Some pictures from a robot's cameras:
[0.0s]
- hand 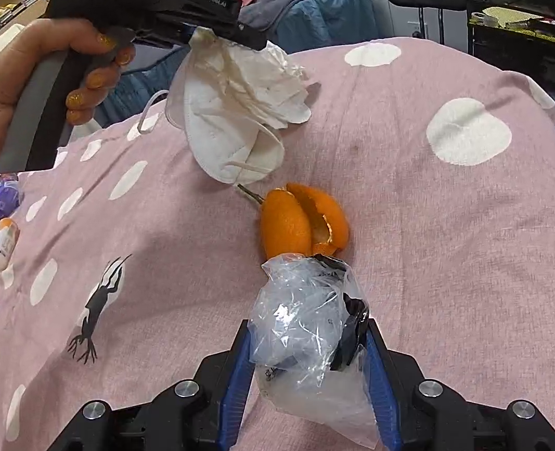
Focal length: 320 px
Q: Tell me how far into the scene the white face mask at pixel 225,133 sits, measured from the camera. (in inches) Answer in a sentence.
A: Judging by eye, the white face mask at pixel 225,133 is 9.9 inches from the camera.
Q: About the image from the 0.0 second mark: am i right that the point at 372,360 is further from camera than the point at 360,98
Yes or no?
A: No
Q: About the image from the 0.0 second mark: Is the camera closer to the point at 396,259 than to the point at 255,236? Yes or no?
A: Yes
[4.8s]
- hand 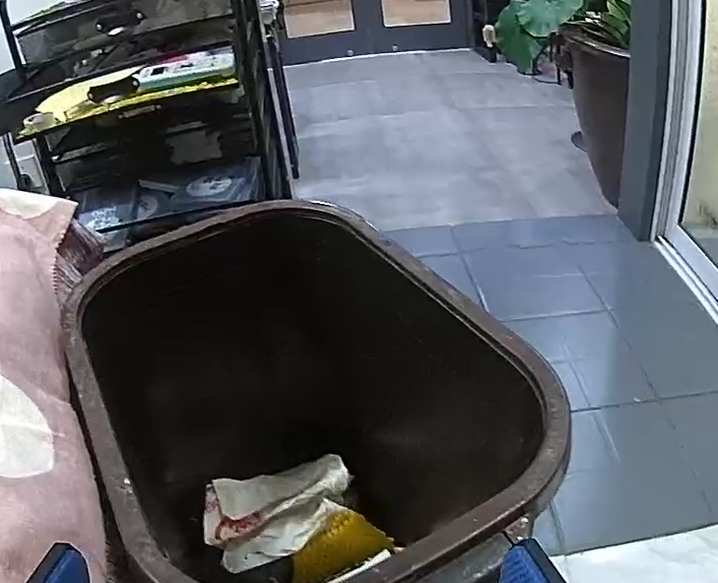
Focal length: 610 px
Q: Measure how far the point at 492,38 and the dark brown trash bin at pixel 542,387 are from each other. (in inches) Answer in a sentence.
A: Measured in 3D, the distance from the point at 492,38 to the dark brown trash bin at pixel 542,387 is 163.5 inches.
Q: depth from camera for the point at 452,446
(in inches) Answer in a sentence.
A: The camera sees the point at 452,446 at a depth of 14.6 inches.
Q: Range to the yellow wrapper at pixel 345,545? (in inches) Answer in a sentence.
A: The yellow wrapper at pixel 345,545 appears at a camera distance of 18.3 inches.
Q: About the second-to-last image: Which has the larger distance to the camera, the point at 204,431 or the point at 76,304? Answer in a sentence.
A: Comparing the point at 204,431 with the point at 76,304, the object at greater depth is the point at 76,304.
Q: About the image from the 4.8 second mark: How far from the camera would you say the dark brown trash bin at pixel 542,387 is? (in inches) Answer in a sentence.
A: Measured from the camera, the dark brown trash bin at pixel 542,387 is 10.8 inches away.
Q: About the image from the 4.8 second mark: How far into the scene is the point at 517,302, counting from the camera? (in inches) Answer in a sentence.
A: Measured from the camera, the point at 517,302 is 54.8 inches away.
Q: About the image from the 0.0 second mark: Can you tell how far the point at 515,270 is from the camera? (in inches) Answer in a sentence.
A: Seen from the camera, the point at 515,270 lies at a depth of 5.3 inches.
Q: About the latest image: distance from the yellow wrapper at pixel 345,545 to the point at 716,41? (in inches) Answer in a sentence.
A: The point at 716,41 lies at a distance from the yellow wrapper at pixel 345,545 of about 56.3 inches.
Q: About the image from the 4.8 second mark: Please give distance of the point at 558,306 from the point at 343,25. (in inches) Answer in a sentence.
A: The Euclidean distance from the point at 558,306 to the point at 343,25 measures 135.7 inches.
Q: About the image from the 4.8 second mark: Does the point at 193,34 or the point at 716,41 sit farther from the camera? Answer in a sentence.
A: Out of the point at 193,34 and the point at 716,41, the one further from the camera is the point at 716,41.
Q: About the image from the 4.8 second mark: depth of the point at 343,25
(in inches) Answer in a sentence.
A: The picture puts the point at 343,25 at a depth of 162.9 inches.
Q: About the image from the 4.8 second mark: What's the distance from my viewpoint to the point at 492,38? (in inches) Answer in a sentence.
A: The distance from the camera to the point at 492,38 comes out to 153.8 inches.
